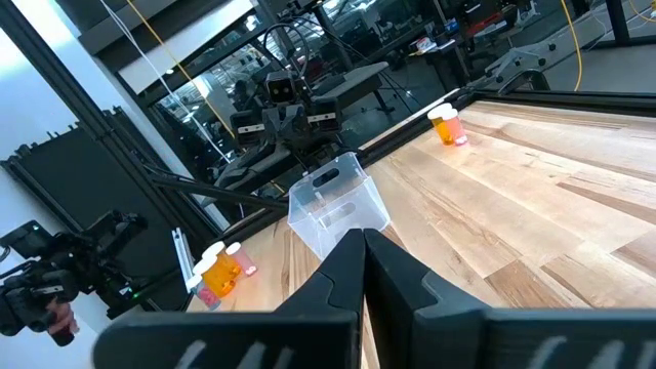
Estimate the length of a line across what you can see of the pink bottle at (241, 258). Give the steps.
Physical size ≈ 6.6 cm
Opposite edges: (230, 246), (255, 272)
Size in the image = sqrt((255 - 230)^2 + (272 - 246)^2) = 36 px
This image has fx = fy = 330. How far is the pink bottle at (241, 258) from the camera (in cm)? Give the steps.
Distance = focal length * physical size / size in the image = 330 * 6.6 / 36 = 60.5 cm
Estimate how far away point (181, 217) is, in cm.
75.2
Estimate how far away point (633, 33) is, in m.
2.749
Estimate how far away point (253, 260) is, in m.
0.646
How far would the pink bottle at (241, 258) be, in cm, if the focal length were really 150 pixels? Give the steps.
Distance = focal length * physical size / size in the image = 150 * 6.6 / 36 = 27.5 cm
